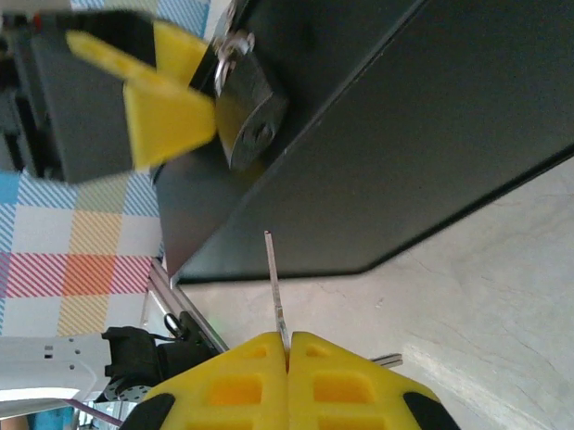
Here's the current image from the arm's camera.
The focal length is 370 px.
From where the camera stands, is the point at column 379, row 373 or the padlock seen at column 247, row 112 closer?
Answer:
It looks like the point at column 379, row 373 is nearer.
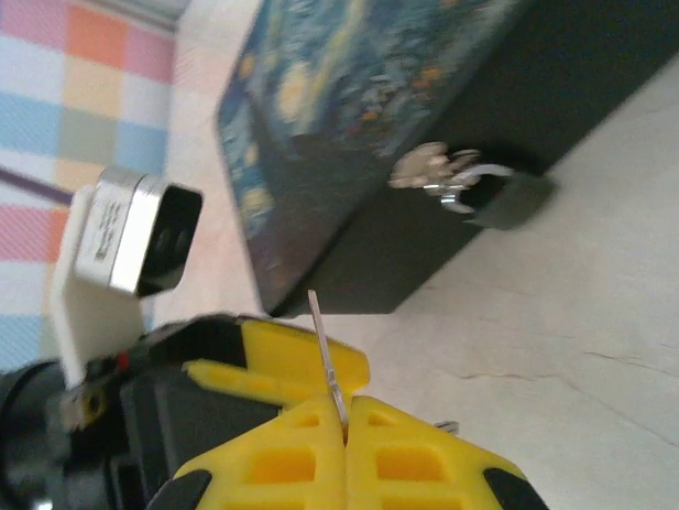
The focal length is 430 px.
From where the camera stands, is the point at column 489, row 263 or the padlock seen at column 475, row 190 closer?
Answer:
It looks like the padlock seen at column 475, row 190 is nearer.
